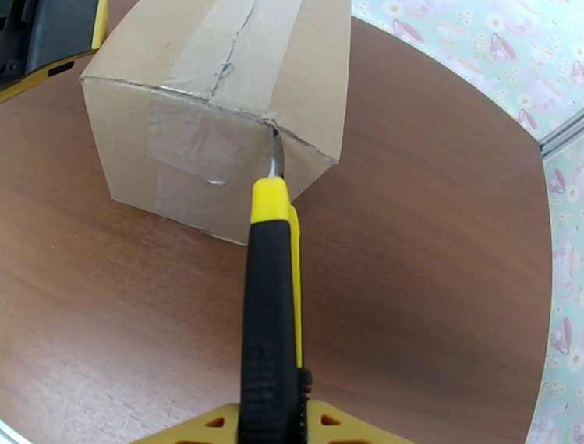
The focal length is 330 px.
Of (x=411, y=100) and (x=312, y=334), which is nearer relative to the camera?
(x=312, y=334)

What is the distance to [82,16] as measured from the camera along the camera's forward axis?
10.1cm

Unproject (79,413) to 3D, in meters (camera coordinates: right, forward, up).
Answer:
(-0.180, 0.196, -0.160)

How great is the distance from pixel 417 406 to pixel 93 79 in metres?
0.368

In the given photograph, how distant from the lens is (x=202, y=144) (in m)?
0.157

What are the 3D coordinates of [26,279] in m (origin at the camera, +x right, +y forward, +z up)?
(-0.244, 0.220, -0.048)

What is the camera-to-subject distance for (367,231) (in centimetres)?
32.2

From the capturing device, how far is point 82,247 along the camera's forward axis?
0.809 feet

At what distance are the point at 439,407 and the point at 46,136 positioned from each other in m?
0.515

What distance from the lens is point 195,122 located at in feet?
0.460

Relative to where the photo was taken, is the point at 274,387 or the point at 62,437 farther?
the point at 62,437

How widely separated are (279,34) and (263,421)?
6.73 inches

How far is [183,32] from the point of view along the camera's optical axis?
13.7 cm

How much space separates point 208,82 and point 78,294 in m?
0.216

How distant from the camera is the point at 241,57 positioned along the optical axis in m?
0.140

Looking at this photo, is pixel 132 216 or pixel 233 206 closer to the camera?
pixel 233 206

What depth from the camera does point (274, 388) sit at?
0.067 meters

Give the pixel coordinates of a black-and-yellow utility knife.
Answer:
[270,297]
